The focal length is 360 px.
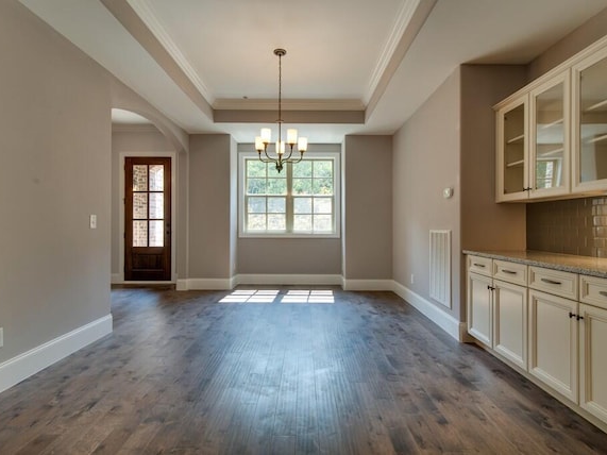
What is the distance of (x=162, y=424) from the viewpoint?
6.52 feet

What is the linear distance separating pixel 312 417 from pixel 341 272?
455 centimetres

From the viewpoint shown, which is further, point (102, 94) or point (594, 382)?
point (102, 94)

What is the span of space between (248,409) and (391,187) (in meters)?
4.70

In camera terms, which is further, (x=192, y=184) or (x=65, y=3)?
(x=192, y=184)

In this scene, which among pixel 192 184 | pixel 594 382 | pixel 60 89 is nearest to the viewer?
pixel 594 382

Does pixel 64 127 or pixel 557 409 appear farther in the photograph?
pixel 64 127

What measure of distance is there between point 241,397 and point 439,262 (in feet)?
8.61

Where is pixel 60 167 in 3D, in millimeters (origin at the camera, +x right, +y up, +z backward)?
(-2023, 499, -2996)

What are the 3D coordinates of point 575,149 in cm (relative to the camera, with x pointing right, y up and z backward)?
(186, 53, -239)

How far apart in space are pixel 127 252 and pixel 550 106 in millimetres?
6748

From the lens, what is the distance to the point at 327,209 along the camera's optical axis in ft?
22.1

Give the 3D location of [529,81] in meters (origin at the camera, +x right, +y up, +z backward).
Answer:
(2.16, 1.39, -3.35)

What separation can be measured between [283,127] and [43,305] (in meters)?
3.86

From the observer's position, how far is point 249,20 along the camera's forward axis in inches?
127

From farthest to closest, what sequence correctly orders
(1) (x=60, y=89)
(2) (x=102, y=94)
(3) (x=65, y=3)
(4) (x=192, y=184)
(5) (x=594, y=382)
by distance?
1. (4) (x=192, y=184)
2. (2) (x=102, y=94)
3. (1) (x=60, y=89)
4. (3) (x=65, y=3)
5. (5) (x=594, y=382)

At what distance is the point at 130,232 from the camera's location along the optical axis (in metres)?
6.76

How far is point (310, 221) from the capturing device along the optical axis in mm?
6756

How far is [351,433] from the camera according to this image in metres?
1.89

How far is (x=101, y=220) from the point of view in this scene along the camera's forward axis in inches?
141

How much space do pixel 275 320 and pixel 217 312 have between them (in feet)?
2.99

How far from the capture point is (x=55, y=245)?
294 cm

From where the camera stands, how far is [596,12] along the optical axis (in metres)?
2.57
